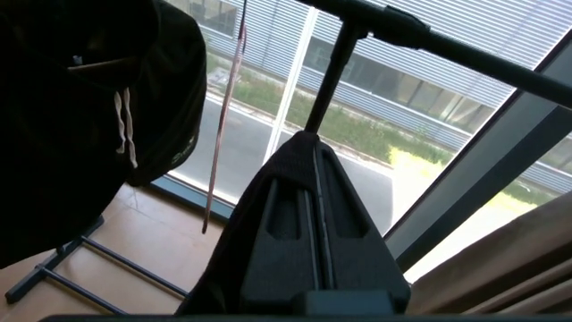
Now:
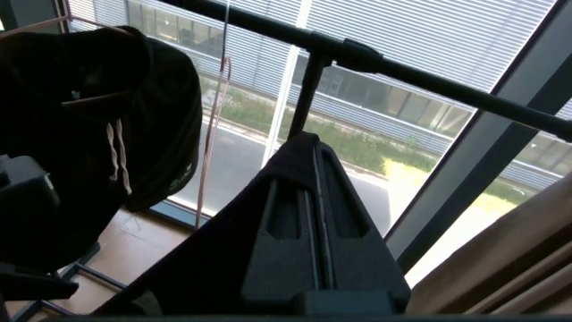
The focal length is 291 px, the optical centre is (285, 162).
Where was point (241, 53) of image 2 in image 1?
[252, 31]
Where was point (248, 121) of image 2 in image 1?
[255, 101]
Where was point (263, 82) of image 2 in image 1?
[272, 63]
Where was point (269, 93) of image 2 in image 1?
[278, 74]
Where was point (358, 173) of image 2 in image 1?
[364, 161]
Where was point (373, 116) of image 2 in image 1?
[382, 103]
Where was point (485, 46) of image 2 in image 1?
[507, 35]
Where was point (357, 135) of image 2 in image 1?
[365, 122]
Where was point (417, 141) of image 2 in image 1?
[426, 132]
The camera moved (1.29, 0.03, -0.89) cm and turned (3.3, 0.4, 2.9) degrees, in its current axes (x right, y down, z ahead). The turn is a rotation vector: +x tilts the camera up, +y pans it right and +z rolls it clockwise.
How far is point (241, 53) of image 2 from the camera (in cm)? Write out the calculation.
Same point in image 1: (252, 31)
Lens distortion: small
Corrected for the turn = (252, 31) rotated by (-3.3, -0.4, -2.9) degrees = (245, 52)
Disparity in x = 245 - 241 = 4 px, too small to triangulate
Depth by eye ≈ 96.5 cm
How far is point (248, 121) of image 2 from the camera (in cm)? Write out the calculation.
Same point in image 1: (255, 101)
Lens distortion: small
Corrected for the turn = (255, 101) rotated by (-3.3, -0.4, -2.9) degrees = (251, 120)
Disparity in x = 251 - 248 = 3 px, too small to triangulate
Depth by eye ≈ 114.8 cm
